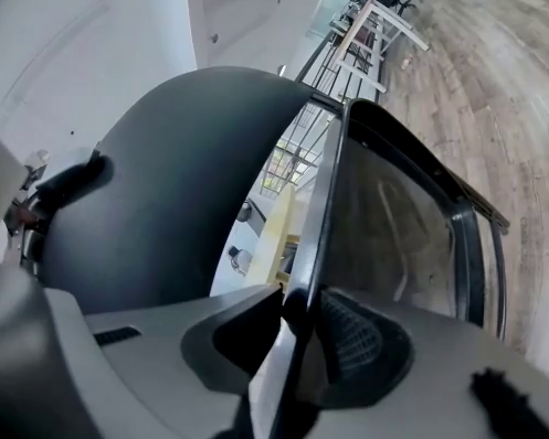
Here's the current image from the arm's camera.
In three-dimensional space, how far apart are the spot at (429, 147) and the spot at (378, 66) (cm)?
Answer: About 216.3 centimetres.
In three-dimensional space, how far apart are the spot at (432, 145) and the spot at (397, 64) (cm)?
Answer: About 166.1 centimetres.
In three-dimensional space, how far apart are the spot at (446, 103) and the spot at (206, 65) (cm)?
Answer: About 247.3 centimetres.
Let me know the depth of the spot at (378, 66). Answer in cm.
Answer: About 157.8 centimetres.
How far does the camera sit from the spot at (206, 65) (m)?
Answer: About 1.519 metres.
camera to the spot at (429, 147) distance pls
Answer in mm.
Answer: About 679 millimetres.
